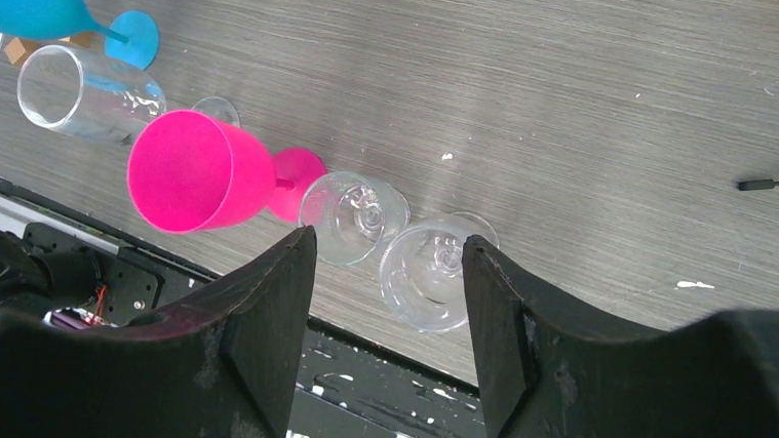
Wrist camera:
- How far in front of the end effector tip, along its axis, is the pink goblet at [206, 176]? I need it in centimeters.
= 15.0
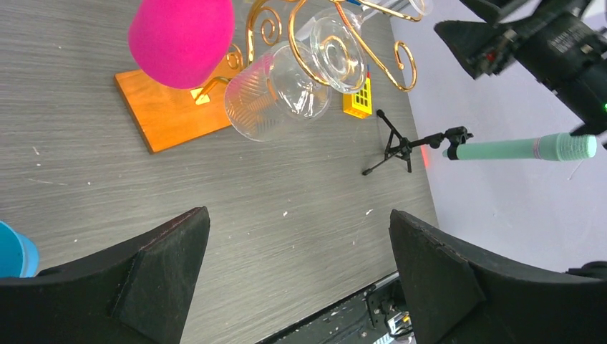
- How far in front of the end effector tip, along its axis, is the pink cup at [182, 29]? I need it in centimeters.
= 16.4
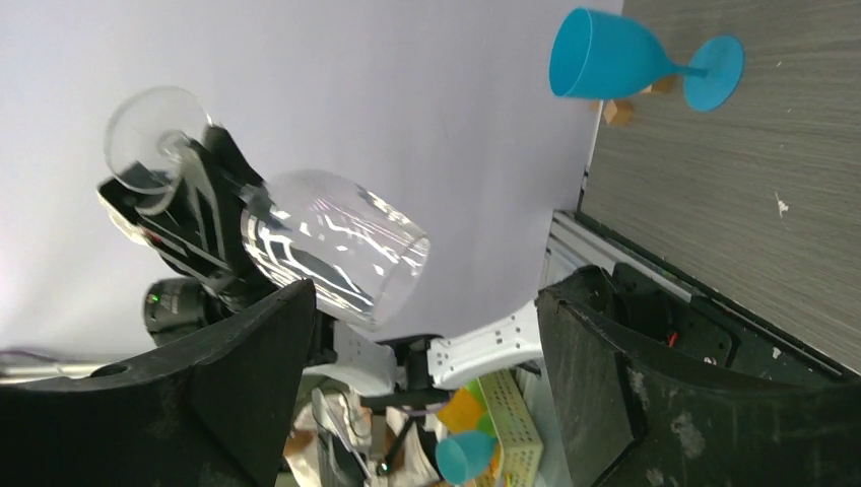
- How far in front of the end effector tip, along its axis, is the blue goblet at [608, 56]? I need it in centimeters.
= 30.0
